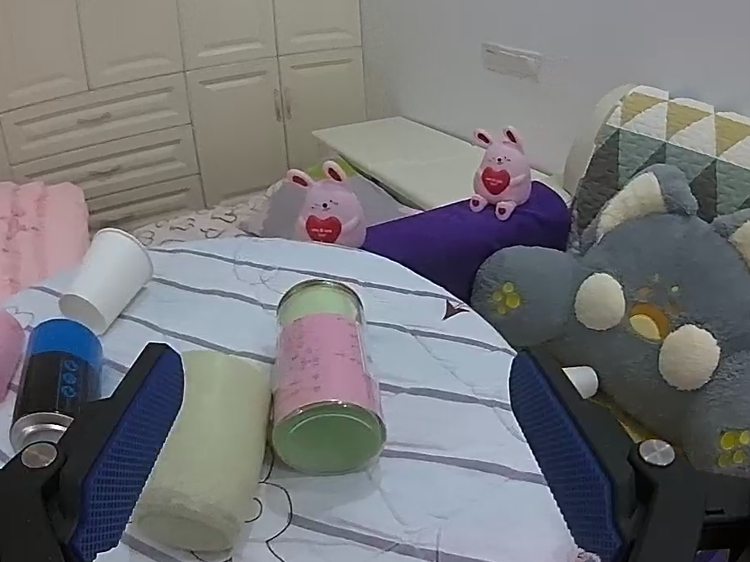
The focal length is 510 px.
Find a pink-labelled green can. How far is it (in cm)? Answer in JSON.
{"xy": [327, 427], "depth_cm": 27.1}
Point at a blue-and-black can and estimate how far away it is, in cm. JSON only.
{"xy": [62, 367], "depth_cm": 30.4}
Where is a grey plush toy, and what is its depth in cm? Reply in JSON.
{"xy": [672, 304], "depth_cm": 62.1}
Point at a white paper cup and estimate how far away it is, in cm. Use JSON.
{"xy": [112, 274], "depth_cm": 43.6}
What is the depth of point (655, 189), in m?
0.72
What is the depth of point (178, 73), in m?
1.91
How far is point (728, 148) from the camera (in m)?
0.69
